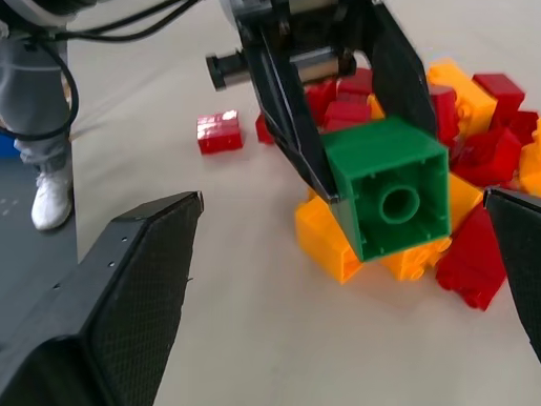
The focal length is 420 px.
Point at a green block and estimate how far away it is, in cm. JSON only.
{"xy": [389, 166], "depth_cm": 12.5}
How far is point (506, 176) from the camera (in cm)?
24.2
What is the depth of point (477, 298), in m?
0.20
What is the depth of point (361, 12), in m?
0.17
